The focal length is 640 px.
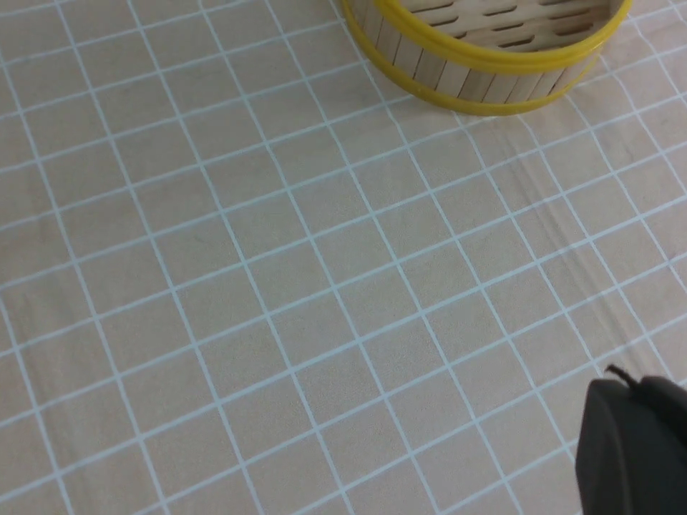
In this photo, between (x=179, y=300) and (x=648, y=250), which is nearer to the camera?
(x=179, y=300)

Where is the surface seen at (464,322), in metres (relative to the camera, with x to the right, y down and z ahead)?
(0.084, 0.045, 0.442)

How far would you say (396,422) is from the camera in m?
0.41

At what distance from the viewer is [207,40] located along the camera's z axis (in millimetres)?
496

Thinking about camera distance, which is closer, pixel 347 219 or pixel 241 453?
pixel 241 453

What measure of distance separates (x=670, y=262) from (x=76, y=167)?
17.05 inches

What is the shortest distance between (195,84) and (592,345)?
342mm

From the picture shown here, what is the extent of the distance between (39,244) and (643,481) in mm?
412

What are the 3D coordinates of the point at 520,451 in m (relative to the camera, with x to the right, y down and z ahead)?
(0.115, 0.127, 0.415)

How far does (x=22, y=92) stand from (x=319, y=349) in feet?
0.89

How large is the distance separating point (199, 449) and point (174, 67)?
27.2 centimetres

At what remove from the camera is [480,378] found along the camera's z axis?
0.43 metres

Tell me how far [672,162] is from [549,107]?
0.11m

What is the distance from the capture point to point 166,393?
1.313ft

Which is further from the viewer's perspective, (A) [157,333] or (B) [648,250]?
(B) [648,250]

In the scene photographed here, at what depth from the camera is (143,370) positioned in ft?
1.32

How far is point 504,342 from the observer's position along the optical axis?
1.446 feet

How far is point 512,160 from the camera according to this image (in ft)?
1.62

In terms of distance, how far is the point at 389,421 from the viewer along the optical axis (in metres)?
0.41

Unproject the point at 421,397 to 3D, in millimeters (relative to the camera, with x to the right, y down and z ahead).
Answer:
(51, 92, 419)

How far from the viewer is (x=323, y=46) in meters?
0.51
